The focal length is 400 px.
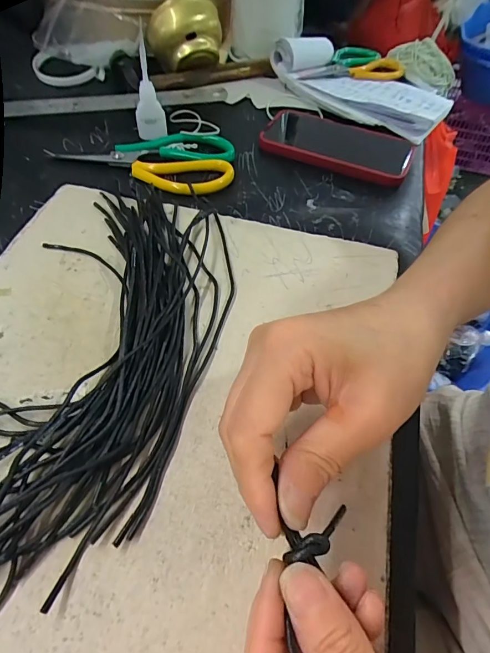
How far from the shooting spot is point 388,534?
0.674 feet

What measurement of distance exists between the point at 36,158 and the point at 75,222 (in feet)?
0.511

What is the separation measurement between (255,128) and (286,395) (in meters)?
0.431

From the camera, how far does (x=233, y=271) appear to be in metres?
0.310

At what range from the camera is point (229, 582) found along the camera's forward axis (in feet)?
0.615

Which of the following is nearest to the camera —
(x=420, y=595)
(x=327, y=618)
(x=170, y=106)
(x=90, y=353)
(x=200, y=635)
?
(x=327, y=618)

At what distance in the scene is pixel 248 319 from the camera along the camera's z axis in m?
0.282

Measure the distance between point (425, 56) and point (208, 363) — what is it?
2.082 feet

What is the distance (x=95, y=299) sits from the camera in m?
0.285

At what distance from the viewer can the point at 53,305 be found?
280 millimetres

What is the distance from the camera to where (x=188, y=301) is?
287 mm

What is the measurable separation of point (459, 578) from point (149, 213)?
1.190 feet

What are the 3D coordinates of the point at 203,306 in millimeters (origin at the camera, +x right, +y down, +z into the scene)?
(-29, -14, 285)

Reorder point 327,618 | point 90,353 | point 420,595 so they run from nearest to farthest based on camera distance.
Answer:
point 327,618 → point 90,353 → point 420,595

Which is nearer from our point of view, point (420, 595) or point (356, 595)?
point (356, 595)

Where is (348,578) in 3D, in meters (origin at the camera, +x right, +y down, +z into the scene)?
(0.039, 0.094, 0.150)

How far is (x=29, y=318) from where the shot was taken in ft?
0.898

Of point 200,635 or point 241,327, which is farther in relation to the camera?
point 241,327

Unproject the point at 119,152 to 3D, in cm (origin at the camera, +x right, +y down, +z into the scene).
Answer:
(-13.2, -18.3, 42.3)

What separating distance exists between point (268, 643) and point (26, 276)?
27.2 cm

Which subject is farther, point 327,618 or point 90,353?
point 90,353

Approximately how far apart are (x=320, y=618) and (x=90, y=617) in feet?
0.353

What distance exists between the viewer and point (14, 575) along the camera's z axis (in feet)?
0.604
